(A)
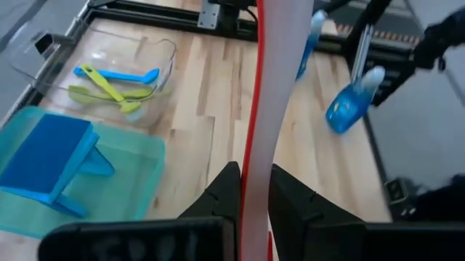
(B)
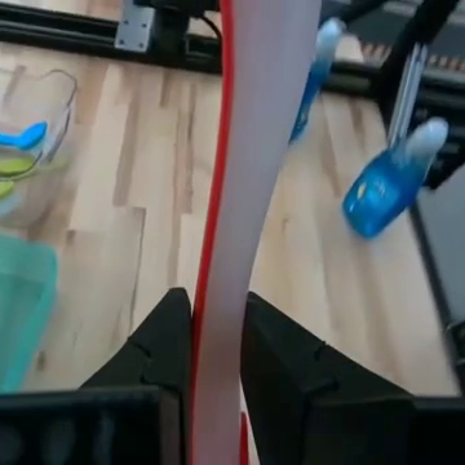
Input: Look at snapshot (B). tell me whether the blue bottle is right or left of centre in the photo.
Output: Right.
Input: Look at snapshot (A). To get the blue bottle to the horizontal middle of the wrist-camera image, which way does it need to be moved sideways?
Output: Left.
